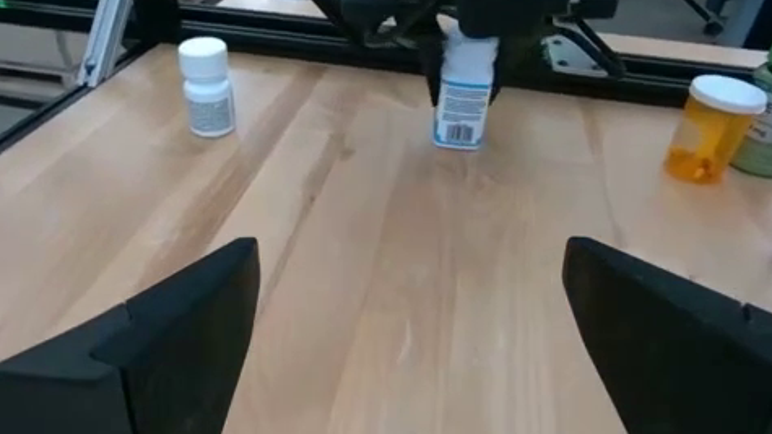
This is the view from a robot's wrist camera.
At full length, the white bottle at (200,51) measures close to 2.8 inches.
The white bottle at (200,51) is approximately 1.3 inches in width.
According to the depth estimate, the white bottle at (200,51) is 14.4 inches from the camera.
